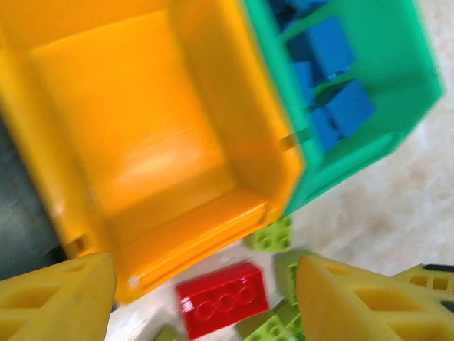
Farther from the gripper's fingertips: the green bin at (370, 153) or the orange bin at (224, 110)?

The green bin.

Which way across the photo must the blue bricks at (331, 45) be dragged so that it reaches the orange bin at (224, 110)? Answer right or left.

Left.

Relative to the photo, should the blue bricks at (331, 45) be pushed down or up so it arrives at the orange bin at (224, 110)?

Down.

